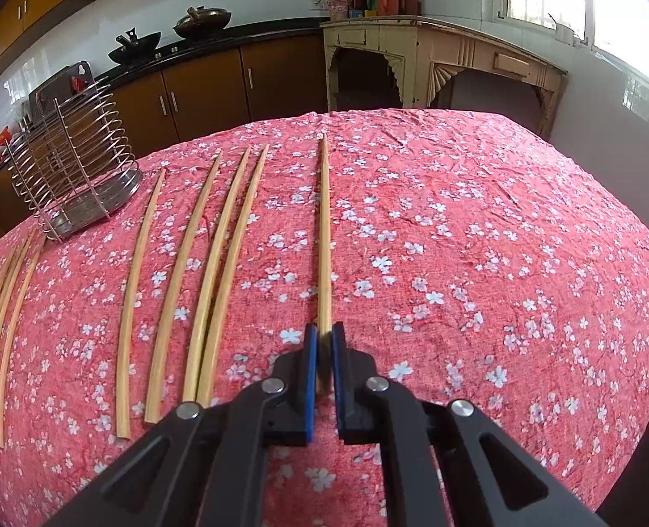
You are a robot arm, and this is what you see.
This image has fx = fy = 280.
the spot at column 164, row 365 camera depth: 113 millimeters
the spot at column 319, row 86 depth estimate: 1149 millimeters
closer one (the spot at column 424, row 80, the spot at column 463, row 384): the spot at column 463, row 384
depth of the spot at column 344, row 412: 70 millimeters
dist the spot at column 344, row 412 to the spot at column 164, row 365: 96 millimeters
